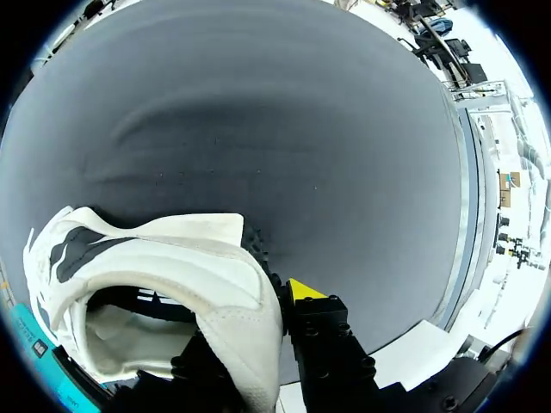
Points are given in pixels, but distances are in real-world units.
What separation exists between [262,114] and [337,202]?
0.11m

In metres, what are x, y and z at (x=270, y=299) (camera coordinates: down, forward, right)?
(0.044, 0.082, -0.002)

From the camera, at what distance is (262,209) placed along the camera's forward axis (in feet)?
0.51

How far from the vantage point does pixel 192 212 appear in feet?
0.46

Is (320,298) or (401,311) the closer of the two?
(320,298)

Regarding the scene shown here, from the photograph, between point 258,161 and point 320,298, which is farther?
point 258,161

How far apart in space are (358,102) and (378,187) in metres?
0.10

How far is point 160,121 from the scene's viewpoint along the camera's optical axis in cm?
12.6

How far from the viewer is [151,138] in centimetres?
12.6

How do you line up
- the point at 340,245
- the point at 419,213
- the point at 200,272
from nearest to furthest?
the point at 200,272 → the point at 340,245 → the point at 419,213

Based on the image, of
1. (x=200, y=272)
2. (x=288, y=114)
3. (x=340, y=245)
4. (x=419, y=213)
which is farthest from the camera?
(x=419, y=213)

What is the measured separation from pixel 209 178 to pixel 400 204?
0.23 meters

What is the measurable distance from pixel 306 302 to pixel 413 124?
1.001 ft

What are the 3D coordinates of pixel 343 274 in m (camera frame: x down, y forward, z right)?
(0.070, 0.183, 0.076)

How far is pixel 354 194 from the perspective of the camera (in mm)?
178

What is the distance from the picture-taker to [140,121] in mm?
121

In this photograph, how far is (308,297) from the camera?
90 millimetres

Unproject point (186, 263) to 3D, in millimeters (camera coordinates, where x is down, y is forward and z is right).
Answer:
(25, 75, -41)

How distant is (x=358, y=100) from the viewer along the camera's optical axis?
0.569 ft

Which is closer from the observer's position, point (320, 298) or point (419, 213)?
point (320, 298)

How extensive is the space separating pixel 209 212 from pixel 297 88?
0.15 m

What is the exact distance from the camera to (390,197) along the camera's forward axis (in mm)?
193

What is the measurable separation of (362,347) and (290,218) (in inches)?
10.34
